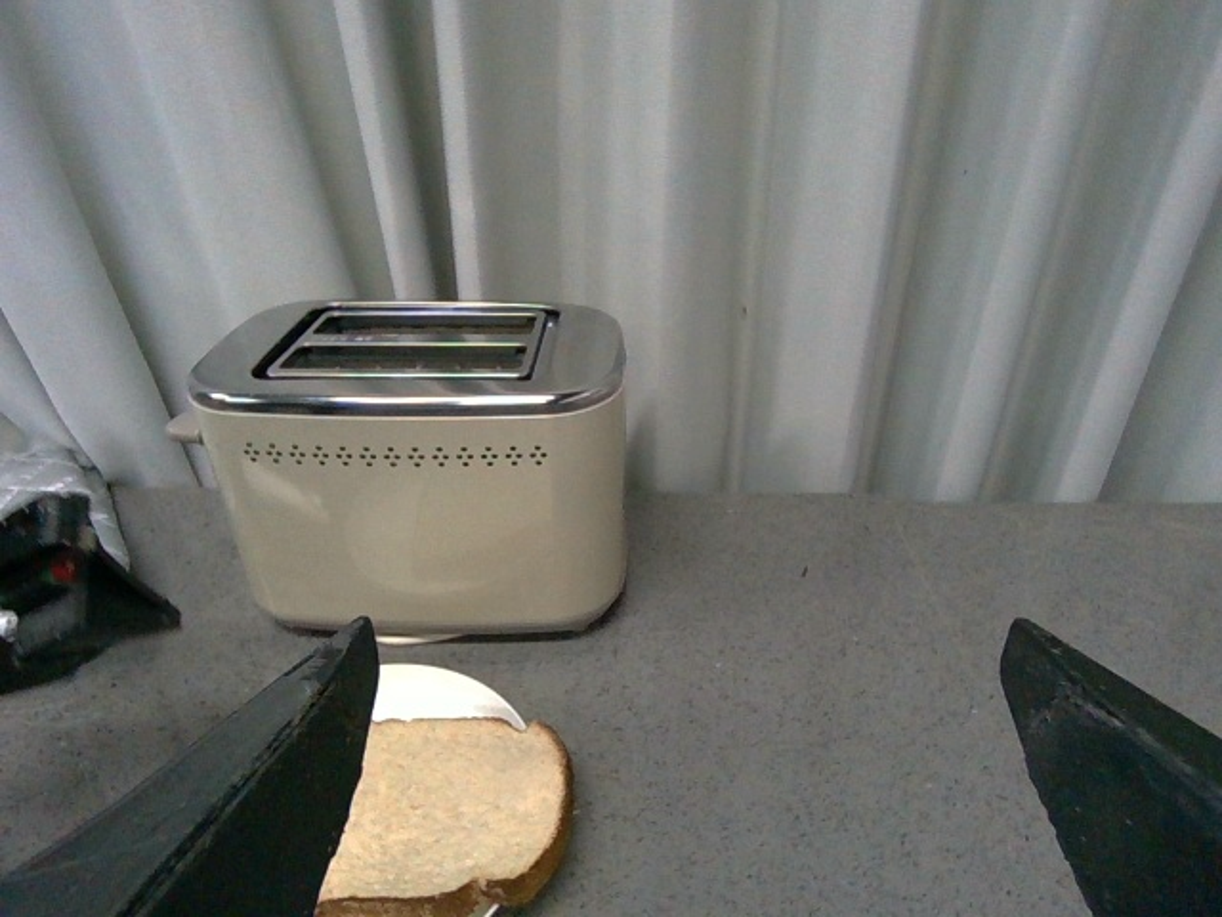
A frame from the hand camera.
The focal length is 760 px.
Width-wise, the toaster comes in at 23.6 centimeters.
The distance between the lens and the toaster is 41.7 centimeters.
